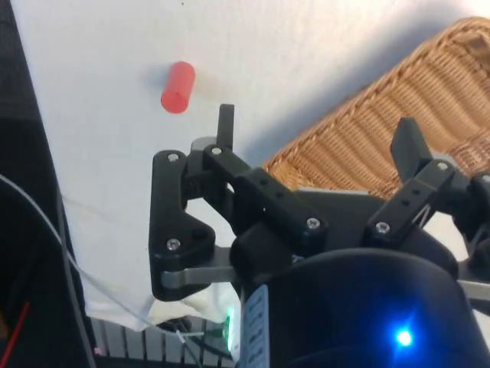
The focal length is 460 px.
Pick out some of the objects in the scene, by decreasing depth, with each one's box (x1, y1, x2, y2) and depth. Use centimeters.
- brown wicker basket: [265, 18, 490, 198], 52.3 cm
- red cylinder: [161, 61, 195, 113], 48.5 cm

